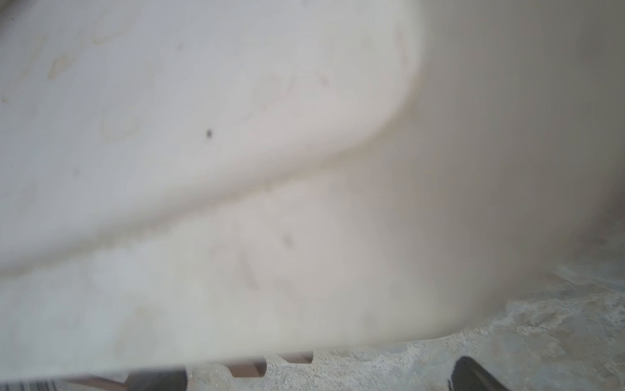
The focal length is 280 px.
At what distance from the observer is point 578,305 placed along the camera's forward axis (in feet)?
0.651

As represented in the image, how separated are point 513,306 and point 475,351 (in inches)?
1.76

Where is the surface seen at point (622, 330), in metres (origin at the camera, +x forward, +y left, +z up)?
(0.185, -0.211, -0.085)

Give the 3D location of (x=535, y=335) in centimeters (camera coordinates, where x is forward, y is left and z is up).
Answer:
(20.2, -16.6, -9.7)

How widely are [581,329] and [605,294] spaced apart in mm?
29

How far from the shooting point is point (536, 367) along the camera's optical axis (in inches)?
7.72

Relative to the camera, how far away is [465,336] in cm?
22.0

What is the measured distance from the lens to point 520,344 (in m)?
0.204

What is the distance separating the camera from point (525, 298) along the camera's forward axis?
21.2cm

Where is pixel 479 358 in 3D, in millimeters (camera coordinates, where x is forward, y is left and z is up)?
(212, -130, -118)

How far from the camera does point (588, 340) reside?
19.0 cm

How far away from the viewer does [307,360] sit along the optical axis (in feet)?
0.875

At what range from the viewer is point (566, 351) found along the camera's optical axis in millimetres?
193

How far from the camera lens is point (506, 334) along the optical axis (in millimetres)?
210
